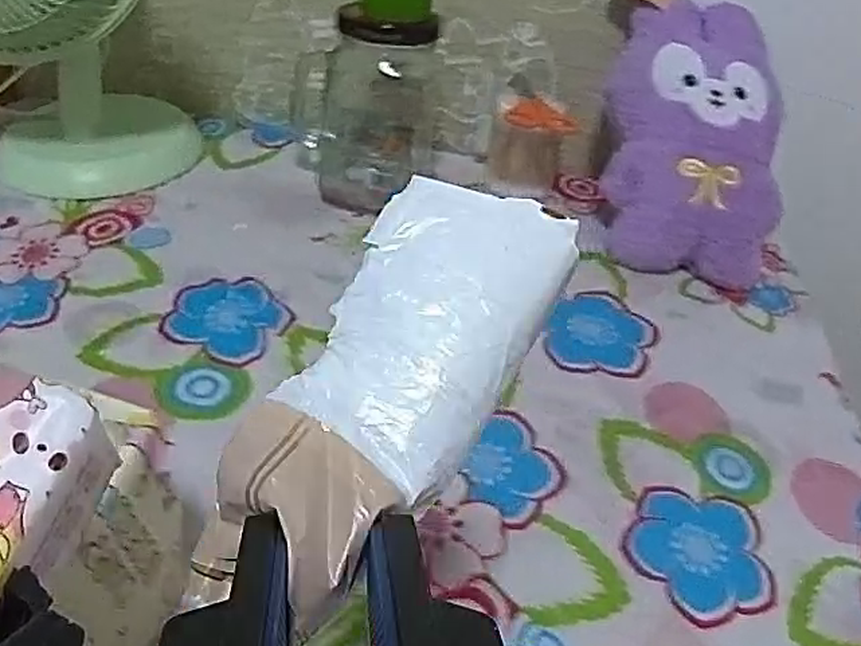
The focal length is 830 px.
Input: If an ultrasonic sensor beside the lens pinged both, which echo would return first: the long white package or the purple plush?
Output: the long white package
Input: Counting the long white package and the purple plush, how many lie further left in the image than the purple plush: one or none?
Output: one
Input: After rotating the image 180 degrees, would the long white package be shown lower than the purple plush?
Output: no
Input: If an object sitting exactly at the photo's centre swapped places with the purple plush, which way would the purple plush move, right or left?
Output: left
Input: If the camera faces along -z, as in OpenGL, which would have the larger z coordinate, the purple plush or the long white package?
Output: the long white package
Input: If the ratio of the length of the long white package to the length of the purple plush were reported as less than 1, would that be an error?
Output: no
